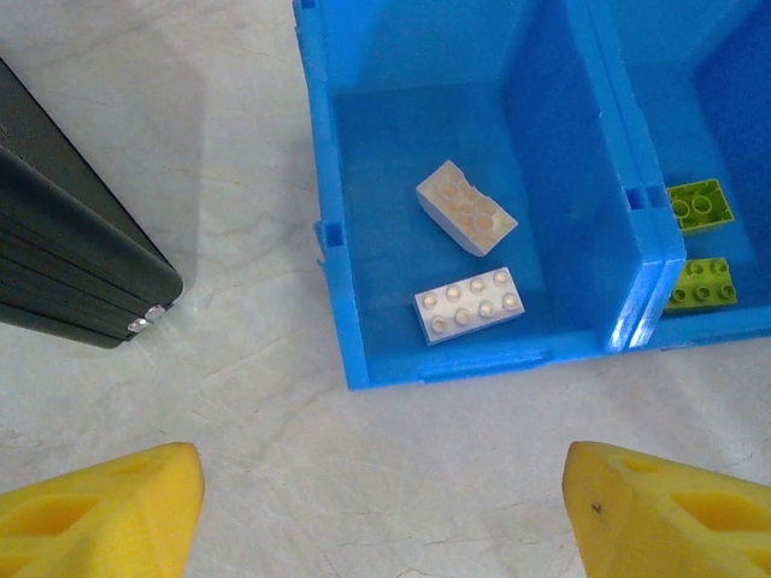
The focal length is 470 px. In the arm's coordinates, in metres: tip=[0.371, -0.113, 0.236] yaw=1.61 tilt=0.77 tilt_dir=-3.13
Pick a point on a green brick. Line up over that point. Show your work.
Green brick: at (700, 204)
Going straight down, the gripper lands at: (370, 452)
Error right in the picture ≈ 0.227 m
Error up in the picture ≈ 0.159 m
Picture right, in the arm's axes = (cos(yaw), sin(yaw)) = (cos(1.61), sin(1.61)) = (-0.039, 0.999)
Picture up, in the arm's axes = (-sin(yaw), cos(yaw)) = (-0.999, -0.039)
Move = error right × picture right + error up × picture up = 0.227 × (-0.039, 0.999) + 0.159 × (-0.999, -0.039) = (-0.168, 0.221) m
Goal = tip + move = (0.371, -0.113) + (-0.168, 0.221) = (0.203, 0.108) m
Distance to move = √((-0.168)² + 0.221²) = 0.278 m
Lined up already (within 0.02 m)? 0.278 ≥ 0.02, so no
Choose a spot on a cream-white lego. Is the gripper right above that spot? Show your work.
Cream-white lego: at (470, 216)
Going straight down, the gripper lands at: (370, 452)
Error right in the picture ≈ 0.065 m
Error up in the picture ≈ 0.147 m
Picture right, in the arm's axes = (cos(yaw), sin(yaw)) = (cos(1.61), sin(1.61)) = (-0.039, 0.999)
Picture up, in the arm's axes = (-sin(yaw), cos(yaw)) = (-0.999, -0.039)
Move = error right × picture right + error up × picture up = 0.065 × (-0.039, 0.999) + 0.147 × (-0.999, -0.039) = (-0.149, 0.059) m
Goal = tip + move = (0.371, -0.113) + (-0.149, 0.059) = (0.222, -0.054) m
Distance to move = √((-0.149)² + 0.059²) = 0.160 m
Lined up (within 0.02 m)? 0.160 ≥ 0.02, so no
